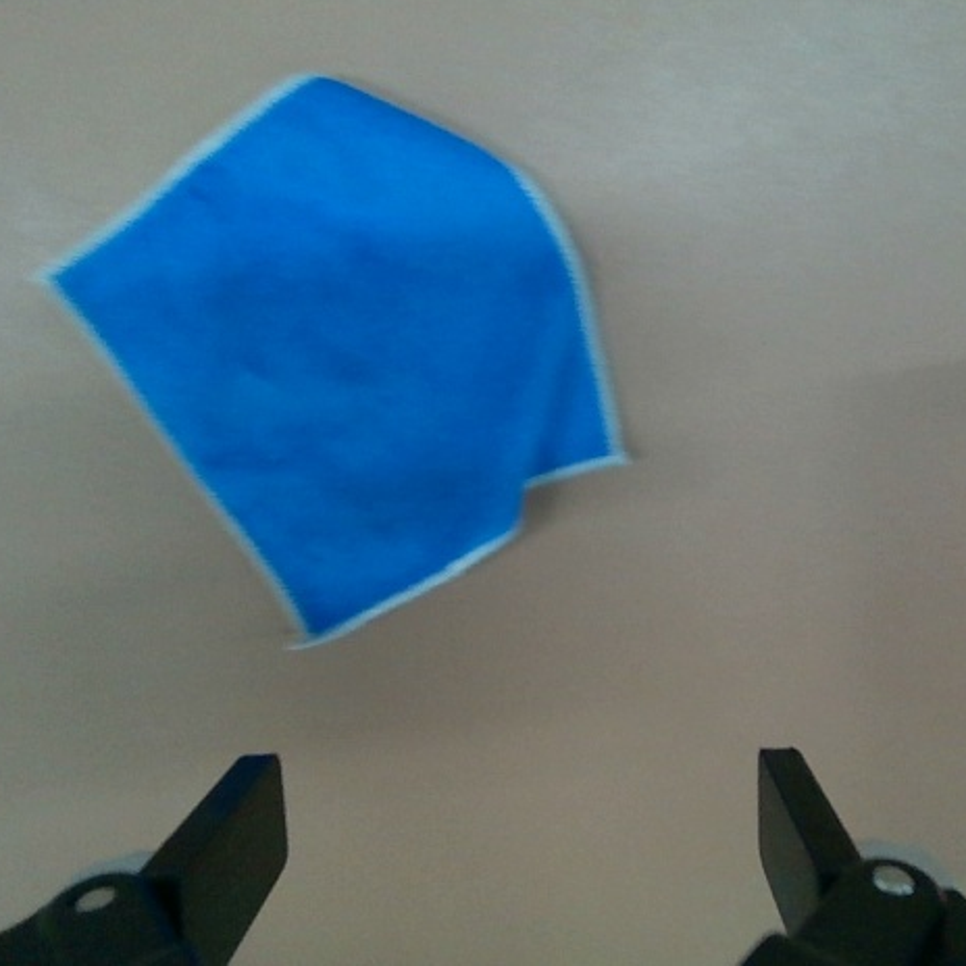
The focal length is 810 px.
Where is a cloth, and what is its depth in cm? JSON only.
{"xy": [354, 373], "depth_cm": 41.0}
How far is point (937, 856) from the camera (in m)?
0.501
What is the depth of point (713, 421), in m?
0.414
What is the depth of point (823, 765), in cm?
48.0
